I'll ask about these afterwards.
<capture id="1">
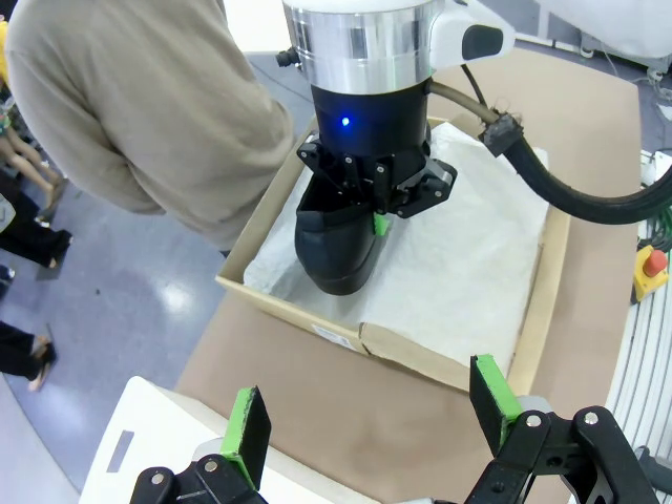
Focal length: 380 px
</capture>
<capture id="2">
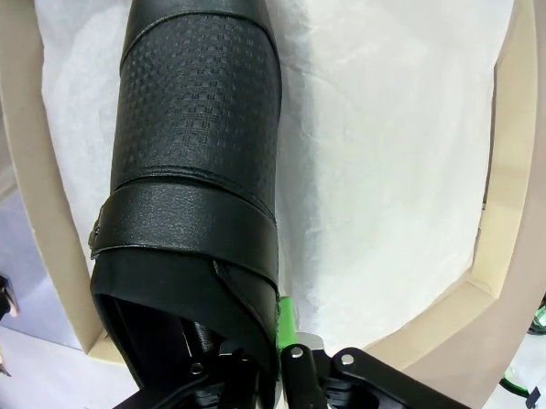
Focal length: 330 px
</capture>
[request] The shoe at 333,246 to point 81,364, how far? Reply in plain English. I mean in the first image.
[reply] The estimated distance from point 81,364 to the shoe at 333,246 is 2219 millimetres.
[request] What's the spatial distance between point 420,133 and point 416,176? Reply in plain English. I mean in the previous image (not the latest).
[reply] As the crow flies, point 420,133 to point 416,176 is 40 millimetres.
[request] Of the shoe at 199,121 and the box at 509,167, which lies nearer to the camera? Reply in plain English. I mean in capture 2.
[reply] Looking at the shoe at 199,121 and the box at 509,167, what sits nearer the lens is the shoe.
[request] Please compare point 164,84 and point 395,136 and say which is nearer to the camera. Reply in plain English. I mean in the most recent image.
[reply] Point 164,84 and point 395,136 differ in depth, and the closer of them is point 164,84.
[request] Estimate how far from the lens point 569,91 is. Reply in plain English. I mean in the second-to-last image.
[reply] Point 569,91 is at a depth of 619 millimetres.
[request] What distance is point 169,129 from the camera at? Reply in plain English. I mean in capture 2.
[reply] Point 169,129 is at a depth of 100 millimetres.
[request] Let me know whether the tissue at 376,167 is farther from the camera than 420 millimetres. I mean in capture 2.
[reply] No
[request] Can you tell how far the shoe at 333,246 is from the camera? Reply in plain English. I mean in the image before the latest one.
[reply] The depth of the shoe at 333,246 is 326 millimetres.
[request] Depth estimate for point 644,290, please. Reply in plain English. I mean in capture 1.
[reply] The distance from the camera to point 644,290 comes out to 511 millimetres.
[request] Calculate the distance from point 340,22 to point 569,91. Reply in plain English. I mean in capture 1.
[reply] Measured point to point, point 340,22 and point 569,91 are 695 millimetres apart.
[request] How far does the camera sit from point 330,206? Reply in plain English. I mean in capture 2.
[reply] The camera sees point 330,206 at a depth of 183 millimetres.
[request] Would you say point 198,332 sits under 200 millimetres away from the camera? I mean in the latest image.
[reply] Yes
